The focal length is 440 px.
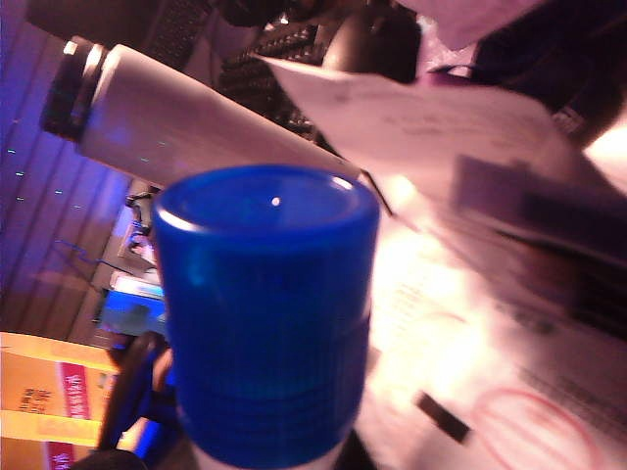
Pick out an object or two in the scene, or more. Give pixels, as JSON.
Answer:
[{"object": "blue cap", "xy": [265, 312]}]

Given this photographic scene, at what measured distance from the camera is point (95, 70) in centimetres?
22.8

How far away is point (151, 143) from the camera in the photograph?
24.6cm

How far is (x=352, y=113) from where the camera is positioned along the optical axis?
0.10m

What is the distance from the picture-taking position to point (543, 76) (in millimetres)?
211

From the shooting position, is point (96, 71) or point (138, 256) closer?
point (96, 71)

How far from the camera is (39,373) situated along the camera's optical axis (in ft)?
3.57

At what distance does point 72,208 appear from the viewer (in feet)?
4.06

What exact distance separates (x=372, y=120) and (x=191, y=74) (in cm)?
82.4

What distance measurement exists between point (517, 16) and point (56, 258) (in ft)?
4.41

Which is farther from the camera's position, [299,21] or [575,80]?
[299,21]

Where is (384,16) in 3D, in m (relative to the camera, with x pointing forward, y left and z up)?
(0.319, -0.047, 0.155)

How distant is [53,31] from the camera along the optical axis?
0.87 m

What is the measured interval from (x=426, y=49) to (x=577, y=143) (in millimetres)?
142

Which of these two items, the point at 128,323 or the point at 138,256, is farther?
the point at 138,256

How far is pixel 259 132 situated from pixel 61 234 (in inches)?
46.89

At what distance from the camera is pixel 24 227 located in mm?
1211

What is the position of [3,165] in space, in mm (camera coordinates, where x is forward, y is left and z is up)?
(1157, 818, 175)
